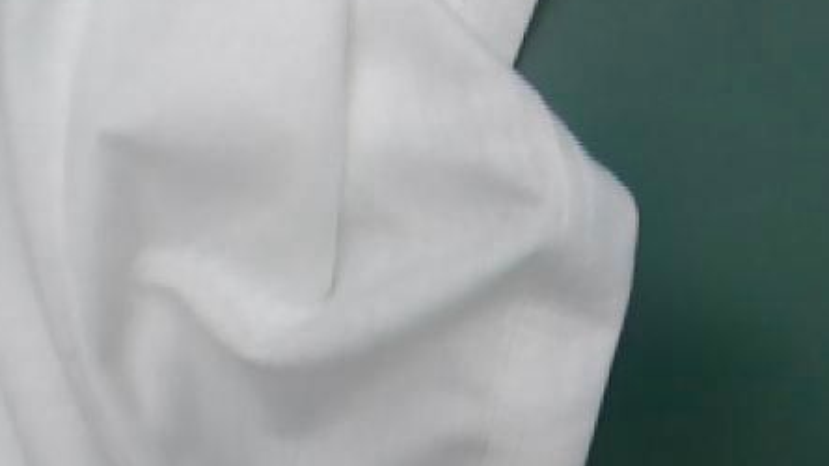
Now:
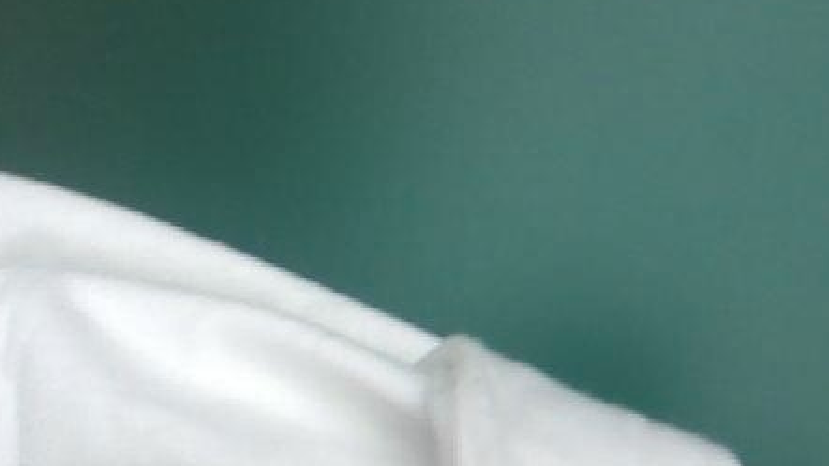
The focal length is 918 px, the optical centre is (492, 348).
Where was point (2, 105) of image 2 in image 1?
out of view
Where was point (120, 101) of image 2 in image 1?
out of view
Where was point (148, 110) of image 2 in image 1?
out of view
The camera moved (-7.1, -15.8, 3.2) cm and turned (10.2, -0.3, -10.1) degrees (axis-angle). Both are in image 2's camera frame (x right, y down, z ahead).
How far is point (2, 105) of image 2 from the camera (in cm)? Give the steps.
Same point in image 1: out of view, so can't triangulate
Estimated depth ≈ 18.0 cm
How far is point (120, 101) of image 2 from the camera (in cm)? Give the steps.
Same point in image 1: out of view, so can't triangulate
Estimated depth ≈ 17.8 cm
